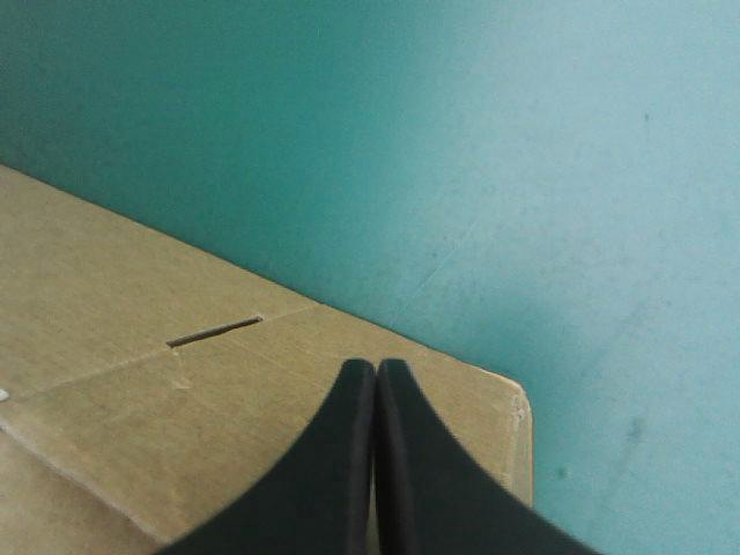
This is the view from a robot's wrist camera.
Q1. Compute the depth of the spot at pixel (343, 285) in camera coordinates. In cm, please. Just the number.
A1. 29.3

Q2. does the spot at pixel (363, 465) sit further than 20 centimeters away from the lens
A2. no

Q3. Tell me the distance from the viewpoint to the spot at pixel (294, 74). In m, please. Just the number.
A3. 0.309

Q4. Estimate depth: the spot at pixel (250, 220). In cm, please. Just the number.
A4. 30.7

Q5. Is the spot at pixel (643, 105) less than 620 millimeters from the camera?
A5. yes

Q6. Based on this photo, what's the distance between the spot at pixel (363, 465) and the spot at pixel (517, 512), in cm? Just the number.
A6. 2.4

